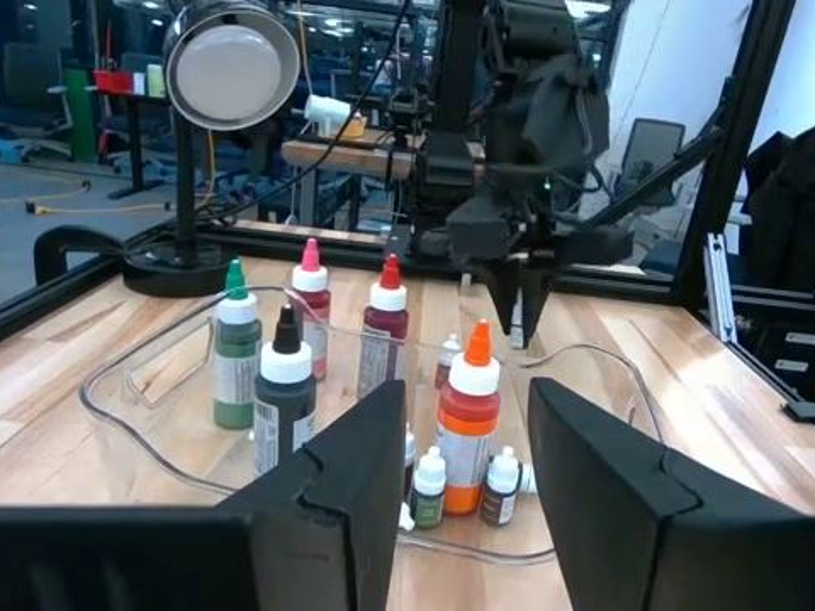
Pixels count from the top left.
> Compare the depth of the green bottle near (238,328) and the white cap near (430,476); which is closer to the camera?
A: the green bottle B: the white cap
B: the white cap
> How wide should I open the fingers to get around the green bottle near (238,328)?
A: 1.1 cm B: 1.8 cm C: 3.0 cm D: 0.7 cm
C: 3.0 cm
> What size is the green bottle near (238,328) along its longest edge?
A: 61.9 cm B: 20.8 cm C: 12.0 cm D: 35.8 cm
C: 12.0 cm
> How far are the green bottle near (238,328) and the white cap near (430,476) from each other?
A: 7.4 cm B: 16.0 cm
B: 16.0 cm
